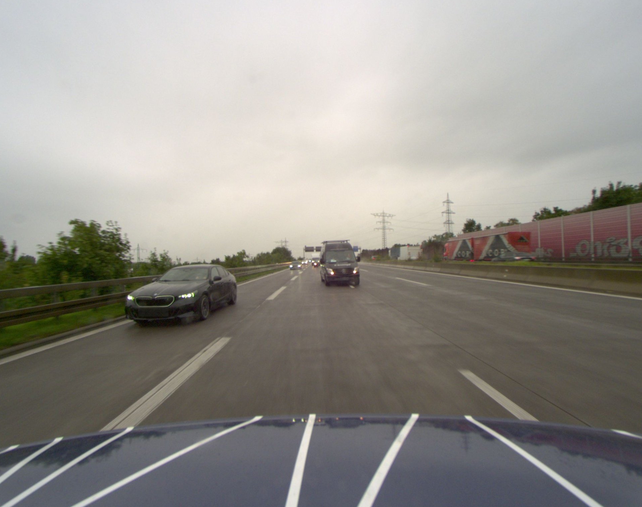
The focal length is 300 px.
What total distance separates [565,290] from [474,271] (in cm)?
805

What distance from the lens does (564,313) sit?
8.17m

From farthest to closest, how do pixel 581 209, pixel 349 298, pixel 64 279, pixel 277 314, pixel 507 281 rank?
1. pixel 581 209
2. pixel 507 281
3. pixel 64 279
4. pixel 349 298
5. pixel 277 314

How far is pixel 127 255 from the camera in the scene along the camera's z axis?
1650 cm

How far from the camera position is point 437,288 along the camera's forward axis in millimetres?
14728

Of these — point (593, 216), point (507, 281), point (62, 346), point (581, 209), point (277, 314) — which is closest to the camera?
point (62, 346)

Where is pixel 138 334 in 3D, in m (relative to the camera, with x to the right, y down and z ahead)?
(-4.40, 1.96, 7.14)

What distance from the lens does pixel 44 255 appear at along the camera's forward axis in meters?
13.4

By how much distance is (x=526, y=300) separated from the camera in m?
10.7

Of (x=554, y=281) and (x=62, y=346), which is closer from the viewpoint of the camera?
(x=62, y=346)

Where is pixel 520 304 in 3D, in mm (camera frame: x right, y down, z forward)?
(6374, 1632, 9878)

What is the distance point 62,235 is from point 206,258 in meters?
66.1

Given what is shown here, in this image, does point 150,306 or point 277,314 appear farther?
point 277,314

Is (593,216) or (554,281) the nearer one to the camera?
(554,281)

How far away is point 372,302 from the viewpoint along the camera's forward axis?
36.4 feet

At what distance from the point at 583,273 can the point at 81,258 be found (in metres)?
21.5

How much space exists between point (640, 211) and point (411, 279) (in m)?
26.5

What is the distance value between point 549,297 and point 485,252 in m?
32.5

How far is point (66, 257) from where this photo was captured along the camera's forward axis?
44.1 ft

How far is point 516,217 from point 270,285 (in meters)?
55.5

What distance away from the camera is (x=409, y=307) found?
9.94 meters

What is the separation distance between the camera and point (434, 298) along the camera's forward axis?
11617 mm

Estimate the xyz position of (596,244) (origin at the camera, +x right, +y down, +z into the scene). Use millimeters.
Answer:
(30555, -910, 34613)
